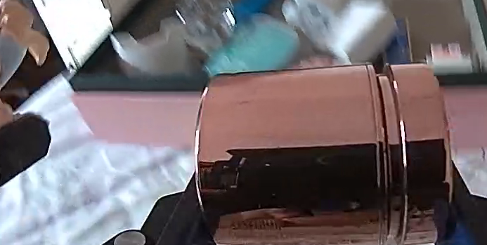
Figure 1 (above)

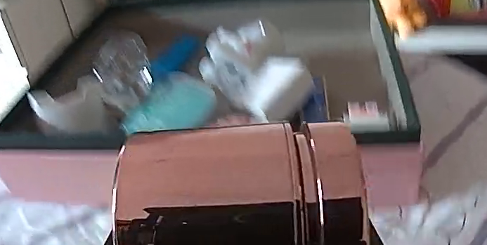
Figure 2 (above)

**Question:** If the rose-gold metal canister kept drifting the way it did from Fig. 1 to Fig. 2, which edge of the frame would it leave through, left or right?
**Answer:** left

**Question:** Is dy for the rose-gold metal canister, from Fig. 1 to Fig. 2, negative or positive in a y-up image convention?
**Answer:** negative

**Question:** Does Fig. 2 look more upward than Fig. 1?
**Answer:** yes

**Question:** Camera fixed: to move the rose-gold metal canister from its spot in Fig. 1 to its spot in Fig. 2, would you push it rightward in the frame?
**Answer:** no

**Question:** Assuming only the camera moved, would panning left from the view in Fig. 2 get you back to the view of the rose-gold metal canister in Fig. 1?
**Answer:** yes

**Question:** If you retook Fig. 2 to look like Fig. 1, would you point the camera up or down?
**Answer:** down

